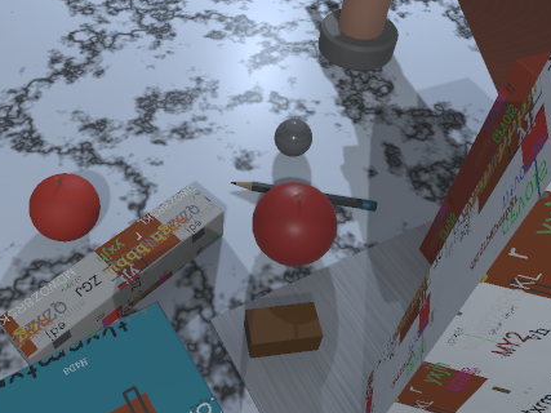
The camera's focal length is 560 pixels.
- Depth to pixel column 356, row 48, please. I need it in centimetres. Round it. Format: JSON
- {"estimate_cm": 67}
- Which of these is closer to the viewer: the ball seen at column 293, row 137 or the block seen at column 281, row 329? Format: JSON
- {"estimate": "block"}
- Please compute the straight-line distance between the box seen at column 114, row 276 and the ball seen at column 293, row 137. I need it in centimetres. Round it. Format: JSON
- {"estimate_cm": 23}
